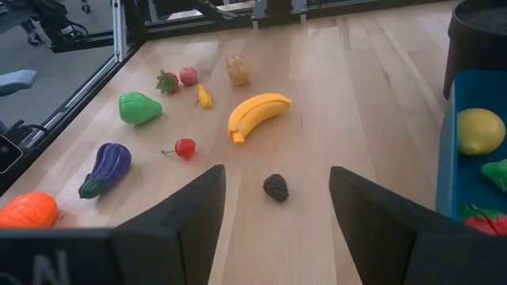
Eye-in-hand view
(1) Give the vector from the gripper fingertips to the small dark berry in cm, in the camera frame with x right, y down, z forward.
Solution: (1.2, 2.4, 14.6)
